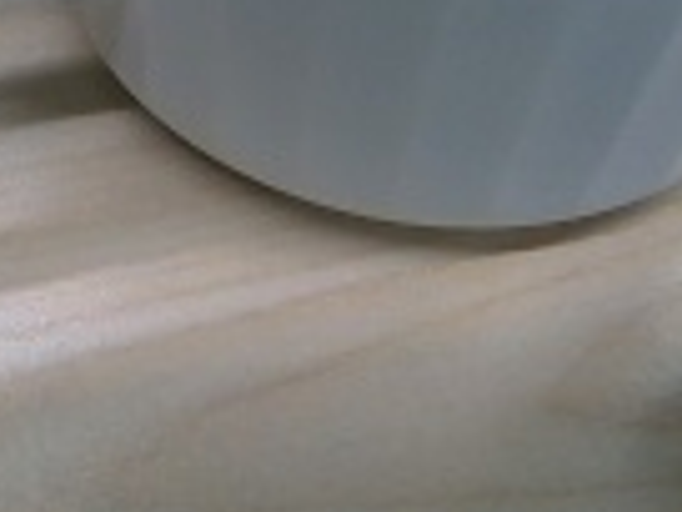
**Question:** Compute the norm of the vector from point column 188, row 353 to point column 619, row 424. (in inches) Use a full sentence.
**Answer:** A straight line from point column 188, row 353 to point column 619, row 424 would be 1.7 in long.

**Question:** I want to know how far point column 57, row 278 is from the camera. (in inches) Use a full sentence.
**Answer:** Relative to the camera, point column 57, row 278 sits at a depth of 4.4 in.

**Question:** How far from point column 468, row 133 is point column 418, row 434? (in inches) Use a full sentence.
**Answer:** The distance separating point column 418, row 434 and point column 468, row 133 is roughly 1.1 in.

**Question:** Work out how far point column 188, row 353 is from the camera's viewpoint. (in inches) Use a full sentence.
**Answer:** Looking through the camera, point column 188, row 353 is about 4.3 in away.

**Question:** Does point column 524, row 509 fall at a range of less than 3 in from the camera? (Y/N)
**Answer:** N

**Question:** What's the distance between point column 213, row 158 and point column 524, row 509? (in inches) Use a full sentence.
**Answer:** From point column 213, row 158 to point column 524, row 509 it is 1.8 in.

